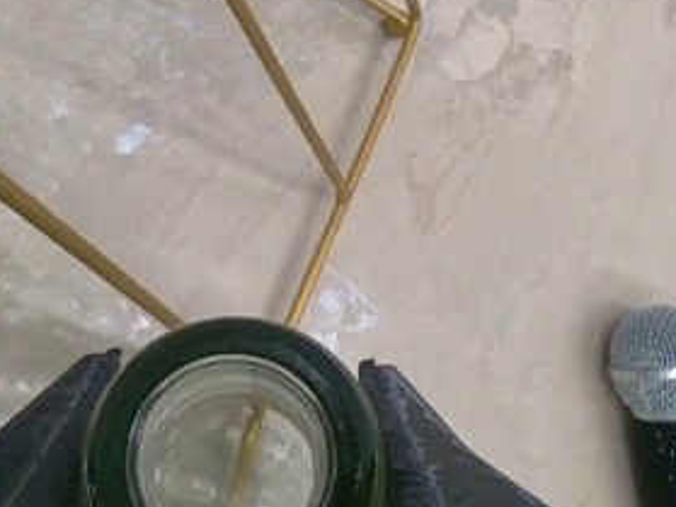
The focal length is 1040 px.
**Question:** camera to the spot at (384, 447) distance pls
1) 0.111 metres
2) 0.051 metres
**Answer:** 1) 0.111 metres

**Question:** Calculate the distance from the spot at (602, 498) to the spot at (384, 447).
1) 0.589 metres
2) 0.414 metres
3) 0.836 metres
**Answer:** 2) 0.414 metres

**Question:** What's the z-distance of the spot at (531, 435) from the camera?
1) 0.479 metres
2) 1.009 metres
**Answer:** 1) 0.479 metres

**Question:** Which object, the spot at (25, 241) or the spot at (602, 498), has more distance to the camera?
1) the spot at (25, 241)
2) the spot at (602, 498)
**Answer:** 2) the spot at (602, 498)

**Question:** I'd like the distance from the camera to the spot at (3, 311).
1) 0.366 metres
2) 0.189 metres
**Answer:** 1) 0.366 metres

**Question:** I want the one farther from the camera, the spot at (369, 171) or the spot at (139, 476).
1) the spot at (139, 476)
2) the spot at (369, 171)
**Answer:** 2) the spot at (369, 171)

